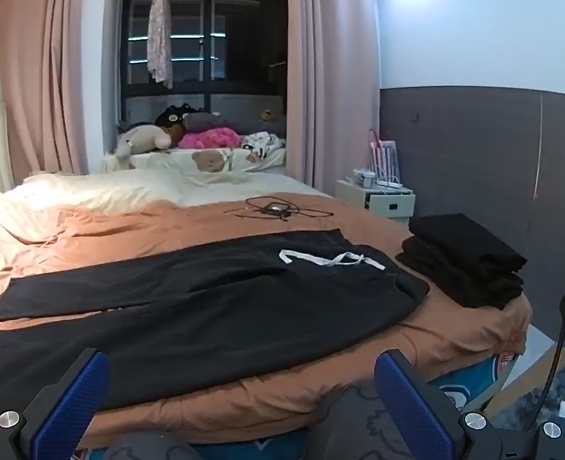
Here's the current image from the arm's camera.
real distance point (x=55, y=66) to point (x=55, y=21)	12 inches.
the bed at (x=287, y=216) z distance from camera	43 inches.
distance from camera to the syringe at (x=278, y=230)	Syringe not found.
